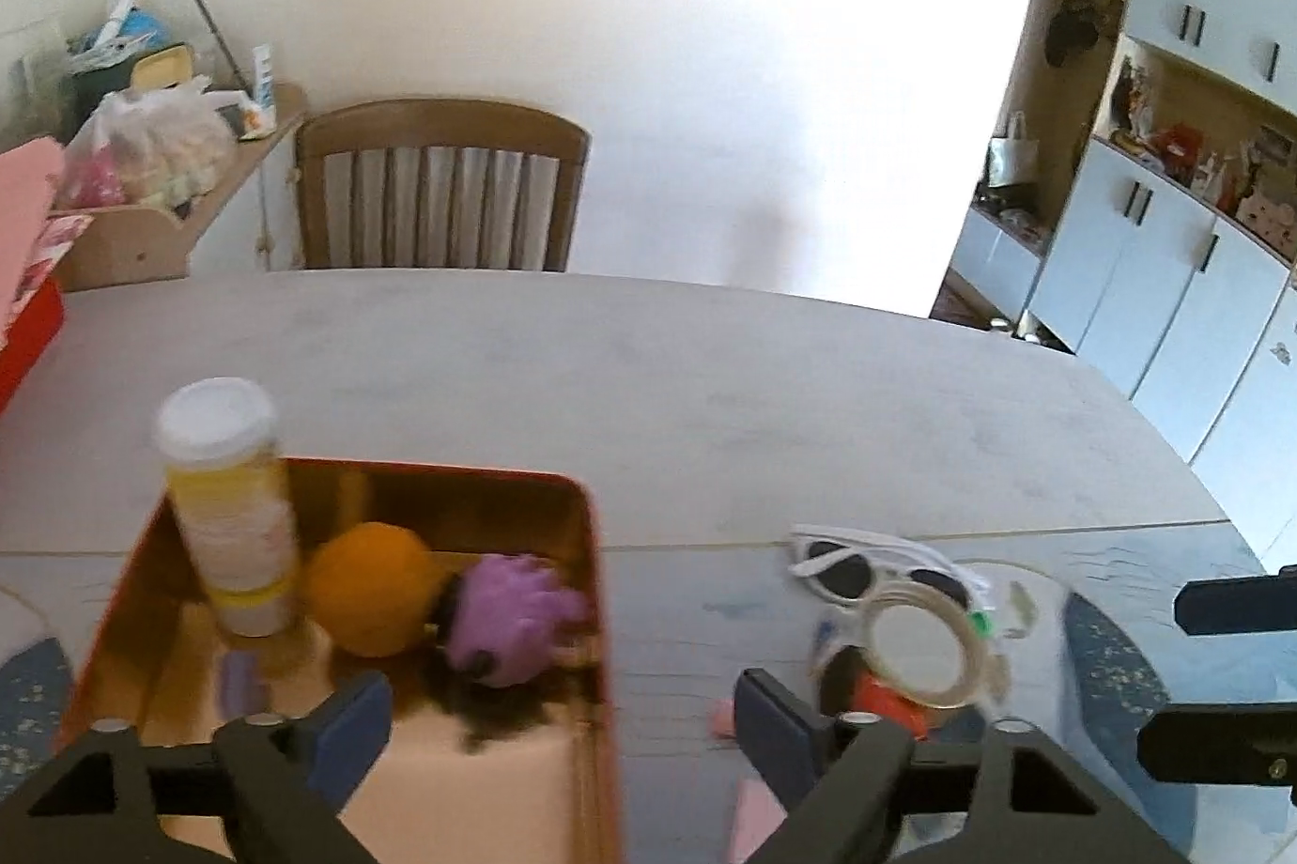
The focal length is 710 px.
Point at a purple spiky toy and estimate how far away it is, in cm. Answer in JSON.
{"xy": [511, 621], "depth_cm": 25.5}
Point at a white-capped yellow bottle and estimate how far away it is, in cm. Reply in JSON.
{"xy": [224, 508], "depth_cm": 22.9}
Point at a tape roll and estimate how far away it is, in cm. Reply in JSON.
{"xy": [919, 649], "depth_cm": 30.2}
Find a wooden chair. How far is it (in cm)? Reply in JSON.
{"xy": [436, 189], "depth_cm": 102.7}
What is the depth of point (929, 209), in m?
1.205
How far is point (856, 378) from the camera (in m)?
0.510
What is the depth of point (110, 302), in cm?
48.3
